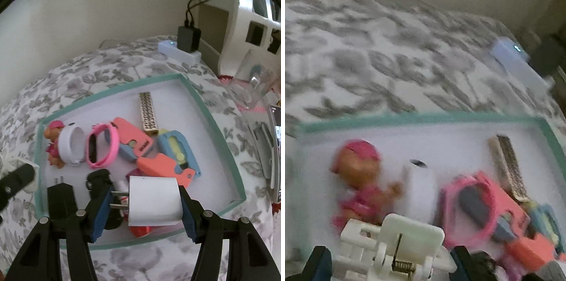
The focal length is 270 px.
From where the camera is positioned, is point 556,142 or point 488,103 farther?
point 488,103

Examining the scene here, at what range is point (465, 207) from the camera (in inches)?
9.10

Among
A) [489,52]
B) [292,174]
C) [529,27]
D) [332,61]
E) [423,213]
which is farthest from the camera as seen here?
[529,27]

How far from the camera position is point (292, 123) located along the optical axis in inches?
9.35

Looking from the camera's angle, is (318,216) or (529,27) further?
(529,27)

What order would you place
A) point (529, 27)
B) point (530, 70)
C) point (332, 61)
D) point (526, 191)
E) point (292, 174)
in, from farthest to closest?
point (529, 27) → point (530, 70) → point (332, 61) → point (526, 191) → point (292, 174)

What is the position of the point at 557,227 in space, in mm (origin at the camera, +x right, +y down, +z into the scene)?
(141, 84, 241)

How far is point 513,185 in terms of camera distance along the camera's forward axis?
256 millimetres

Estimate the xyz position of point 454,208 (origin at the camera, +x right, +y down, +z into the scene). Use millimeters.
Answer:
(27, 61, 234)

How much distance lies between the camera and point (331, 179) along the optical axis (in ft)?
0.70

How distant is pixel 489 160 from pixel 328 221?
7.00 inches

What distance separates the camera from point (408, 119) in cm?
24.9

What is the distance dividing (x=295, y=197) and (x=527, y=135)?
0.921ft

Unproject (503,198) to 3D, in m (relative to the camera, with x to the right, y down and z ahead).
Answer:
(0.074, 0.052, 0.237)

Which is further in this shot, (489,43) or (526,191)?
(489,43)

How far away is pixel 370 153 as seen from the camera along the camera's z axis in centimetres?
20.1

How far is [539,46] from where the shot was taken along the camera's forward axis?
0.37 meters

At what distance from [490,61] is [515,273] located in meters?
0.32

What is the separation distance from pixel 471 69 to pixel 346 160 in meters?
0.26

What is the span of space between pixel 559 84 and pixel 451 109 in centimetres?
31.6

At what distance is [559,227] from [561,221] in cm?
3.4

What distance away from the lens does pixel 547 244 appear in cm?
22.2

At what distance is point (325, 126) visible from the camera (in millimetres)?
217
